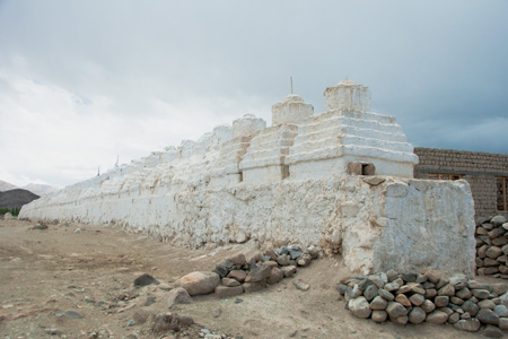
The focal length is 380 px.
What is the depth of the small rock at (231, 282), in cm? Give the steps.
Edges: (222, 282), (241, 284)
Physical span ≈ 21.0 cm
Span in the image = √((241 - 222)² + (284 - 282)²) = 19 px
Distance from the camera = focal length × physical span / span in the image = 380 × 21.0 / 19 = 420.0 cm
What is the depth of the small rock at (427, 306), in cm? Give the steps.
Edges: (424, 300), (434, 310)
Physical span ≈ 12.8 cm
Span in the image = √((434 - 424)² + (310 - 300)²) = 14 px
Distance from the camera = focal length × physical span / span in the image = 380 × 12.8 / 14 = 347.4 cm
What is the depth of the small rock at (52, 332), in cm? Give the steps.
Edges: (44, 331), (61, 332)
Physical span ≈ 13.7 cm
Span in the image = √((61 - 44)² + (332 - 331)²) = 17 px
Distance from the camera = focal length × physical span / span in the image = 380 × 13.7 / 17 = 306.2 cm
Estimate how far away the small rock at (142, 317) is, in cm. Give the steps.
Edges: (132, 315), (149, 315)
Physical span ≈ 15.4 cm
Span in the image = 149 - 132 = 17 px
Distance from the camera = focal length × physical span / span in the image = 380 × 15.4 / 17 = 344.2 cm
